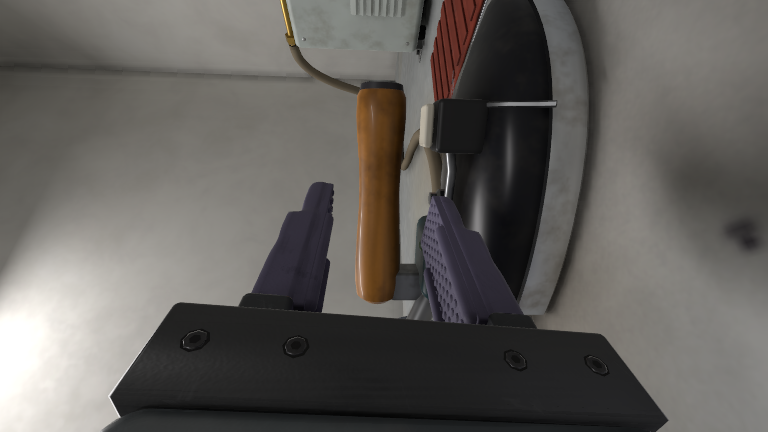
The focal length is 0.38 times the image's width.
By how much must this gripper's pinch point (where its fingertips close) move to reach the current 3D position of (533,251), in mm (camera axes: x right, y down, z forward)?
(86, 21, 20)

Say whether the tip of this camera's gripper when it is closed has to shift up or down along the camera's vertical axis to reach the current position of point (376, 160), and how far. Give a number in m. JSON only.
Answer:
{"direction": "up", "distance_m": 0.037}

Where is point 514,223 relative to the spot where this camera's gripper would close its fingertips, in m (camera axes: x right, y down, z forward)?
(0.074, 0.005, 0.019)

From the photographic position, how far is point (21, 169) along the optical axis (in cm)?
119.1

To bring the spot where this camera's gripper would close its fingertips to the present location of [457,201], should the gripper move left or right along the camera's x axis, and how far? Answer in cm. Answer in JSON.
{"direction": "right", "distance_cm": 5.2}

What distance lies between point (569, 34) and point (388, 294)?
0.647ft

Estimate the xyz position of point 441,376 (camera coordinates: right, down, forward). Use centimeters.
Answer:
(1.1, 2.9, 5.7)

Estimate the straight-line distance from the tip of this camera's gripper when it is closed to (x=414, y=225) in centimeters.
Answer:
61.2

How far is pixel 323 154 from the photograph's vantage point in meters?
1.292

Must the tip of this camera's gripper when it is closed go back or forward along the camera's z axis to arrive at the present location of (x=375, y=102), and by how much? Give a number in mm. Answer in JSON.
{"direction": "forward", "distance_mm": 47}

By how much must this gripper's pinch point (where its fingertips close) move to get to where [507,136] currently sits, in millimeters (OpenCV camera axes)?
(68, -41, 12)

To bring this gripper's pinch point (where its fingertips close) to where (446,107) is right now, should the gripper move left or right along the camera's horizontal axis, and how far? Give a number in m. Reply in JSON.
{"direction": "right", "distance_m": 0.037}

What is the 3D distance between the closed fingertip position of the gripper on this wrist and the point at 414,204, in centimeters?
61.7

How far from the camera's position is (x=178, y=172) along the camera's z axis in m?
1.221

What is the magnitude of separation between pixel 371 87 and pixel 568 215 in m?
0.139

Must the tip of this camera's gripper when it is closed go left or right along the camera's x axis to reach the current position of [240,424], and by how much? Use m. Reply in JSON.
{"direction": "left", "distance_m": 0.019}

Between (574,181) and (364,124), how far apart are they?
12.8 centimetres

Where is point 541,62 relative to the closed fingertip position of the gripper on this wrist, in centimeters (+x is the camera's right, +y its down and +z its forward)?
(8.5, -8.0, 1.0)

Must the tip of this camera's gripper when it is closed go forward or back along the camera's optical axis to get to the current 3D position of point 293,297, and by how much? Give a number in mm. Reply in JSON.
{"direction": "back", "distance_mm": 72}

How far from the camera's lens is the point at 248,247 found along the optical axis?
1106mm
